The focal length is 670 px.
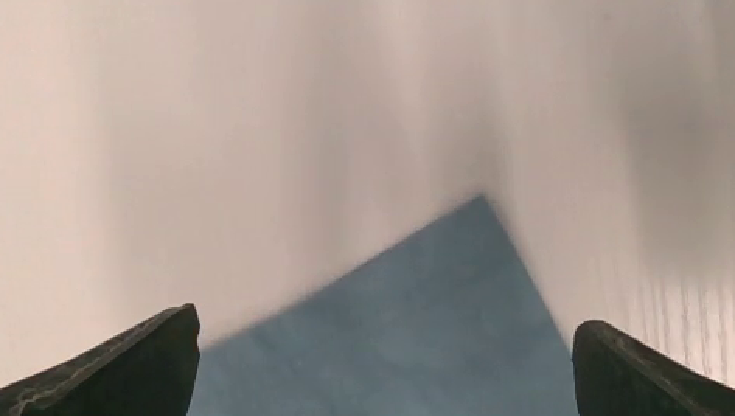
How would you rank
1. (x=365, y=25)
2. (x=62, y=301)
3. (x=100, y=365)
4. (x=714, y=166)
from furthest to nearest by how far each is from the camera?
(x=62, y=301), (x=365, y=25), (x=714, y=166), (x=100, y=365)

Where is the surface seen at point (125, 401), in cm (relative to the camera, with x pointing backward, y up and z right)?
(-11.1, -3.2, -4.0)

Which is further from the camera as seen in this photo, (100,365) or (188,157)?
(188,157)

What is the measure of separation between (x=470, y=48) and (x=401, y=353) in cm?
11.6

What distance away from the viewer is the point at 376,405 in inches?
10.02

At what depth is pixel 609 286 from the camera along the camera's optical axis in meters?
0.24

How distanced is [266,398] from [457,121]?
13.0 cm

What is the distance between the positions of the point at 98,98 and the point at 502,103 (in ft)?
0.53

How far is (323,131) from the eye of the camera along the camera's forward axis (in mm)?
259

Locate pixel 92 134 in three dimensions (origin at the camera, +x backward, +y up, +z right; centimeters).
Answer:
(-27.9, 2.9, -11.1)

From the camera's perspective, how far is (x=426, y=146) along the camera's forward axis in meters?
0.25

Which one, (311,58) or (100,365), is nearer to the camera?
(100,365)

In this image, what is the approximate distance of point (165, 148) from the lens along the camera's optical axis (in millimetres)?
272

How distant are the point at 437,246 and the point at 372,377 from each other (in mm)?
57

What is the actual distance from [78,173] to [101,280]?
0.147ft

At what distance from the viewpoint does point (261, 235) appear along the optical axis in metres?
0.26

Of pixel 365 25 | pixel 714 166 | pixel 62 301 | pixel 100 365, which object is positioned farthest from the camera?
pixel 62 301

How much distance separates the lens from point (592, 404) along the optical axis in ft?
0.43

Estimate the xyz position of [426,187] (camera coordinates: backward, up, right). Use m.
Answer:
(-0.252, 0.008, 0.022)

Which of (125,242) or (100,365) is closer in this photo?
(100,365)

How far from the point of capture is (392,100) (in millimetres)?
254

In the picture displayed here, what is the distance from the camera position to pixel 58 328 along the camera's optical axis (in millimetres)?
282

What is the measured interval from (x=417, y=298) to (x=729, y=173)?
0.392ft
